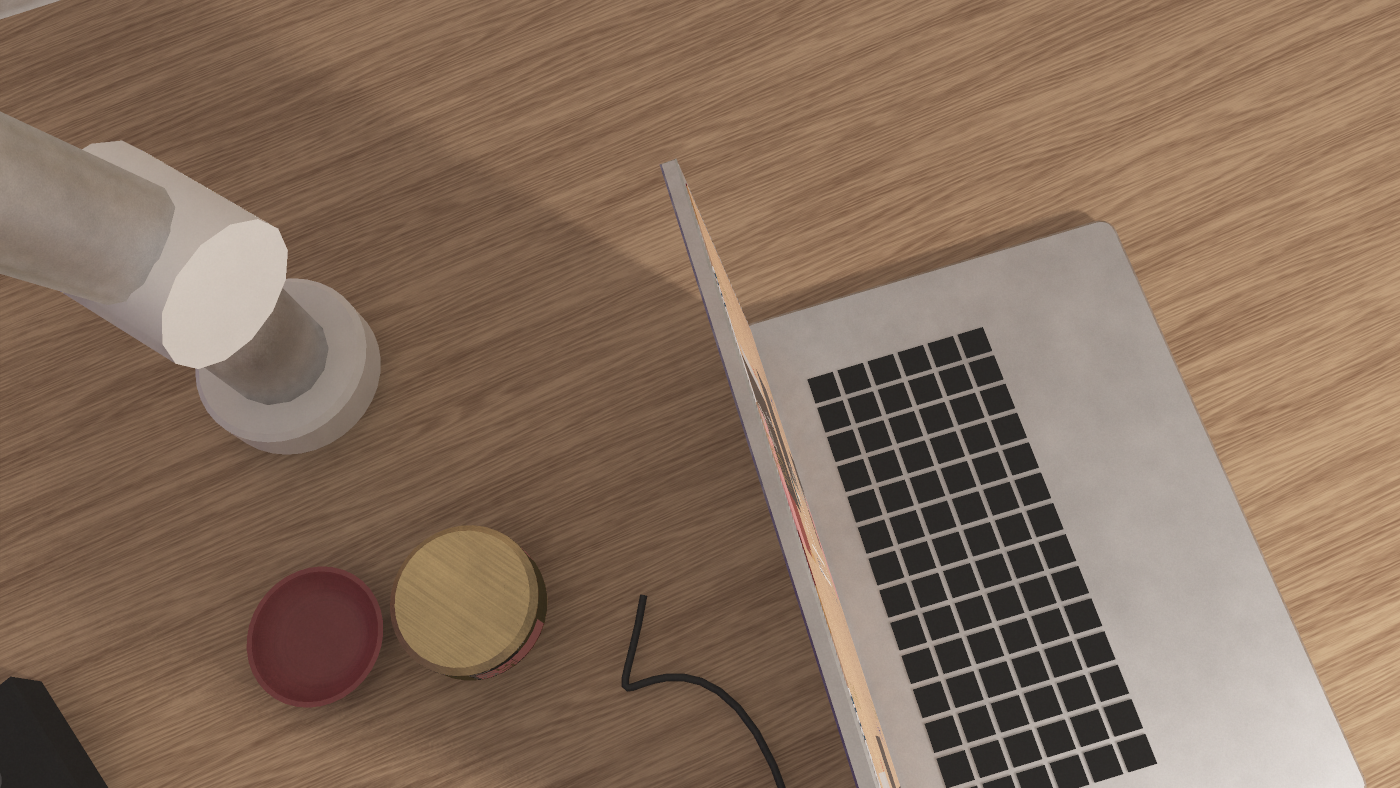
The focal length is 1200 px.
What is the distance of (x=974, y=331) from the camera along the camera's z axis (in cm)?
72.5

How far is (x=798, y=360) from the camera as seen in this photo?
28.69 inches

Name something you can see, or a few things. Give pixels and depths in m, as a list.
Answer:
- laptop [1017, 531]: 0.685 m
- can [468, 603]: 0.672 m

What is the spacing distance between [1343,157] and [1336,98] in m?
0.043

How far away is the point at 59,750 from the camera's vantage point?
0.669 metres

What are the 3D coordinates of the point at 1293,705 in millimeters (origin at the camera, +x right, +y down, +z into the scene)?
(319, 167, 645)

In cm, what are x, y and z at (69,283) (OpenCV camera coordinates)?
(-27.3, -4.8, 52.0)

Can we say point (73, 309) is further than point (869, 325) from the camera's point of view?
Yes

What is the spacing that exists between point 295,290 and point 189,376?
9.6 cm

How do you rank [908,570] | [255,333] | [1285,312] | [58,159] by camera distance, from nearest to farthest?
[58,159] < [255,333] < [908,570] < [1285,312]

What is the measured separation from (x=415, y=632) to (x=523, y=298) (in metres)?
0.223

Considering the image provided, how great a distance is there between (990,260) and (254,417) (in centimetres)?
45.7

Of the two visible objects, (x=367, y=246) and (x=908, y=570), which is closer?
(x=908, y=570)

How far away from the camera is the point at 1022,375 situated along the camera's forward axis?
71.5 centimetres

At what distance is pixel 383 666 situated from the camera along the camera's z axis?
0.700 m

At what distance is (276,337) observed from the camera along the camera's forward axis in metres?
0.663

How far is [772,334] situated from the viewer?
0.735 meters

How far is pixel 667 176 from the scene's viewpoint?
53.3 cm
